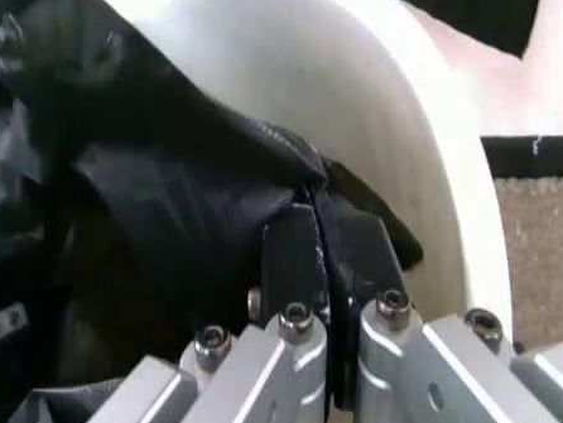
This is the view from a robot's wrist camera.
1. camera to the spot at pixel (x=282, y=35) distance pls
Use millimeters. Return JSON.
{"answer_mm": 215}
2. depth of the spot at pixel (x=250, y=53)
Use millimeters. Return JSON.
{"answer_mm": 226}
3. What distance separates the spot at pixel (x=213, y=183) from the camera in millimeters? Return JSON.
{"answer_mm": 133}
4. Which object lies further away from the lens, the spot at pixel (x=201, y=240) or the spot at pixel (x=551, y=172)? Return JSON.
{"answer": "spot at pixel (x=551, y=172)"}
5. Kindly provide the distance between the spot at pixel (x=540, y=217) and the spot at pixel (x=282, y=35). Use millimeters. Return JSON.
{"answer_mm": 399}
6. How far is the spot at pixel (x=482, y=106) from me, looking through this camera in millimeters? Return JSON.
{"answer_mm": 445}
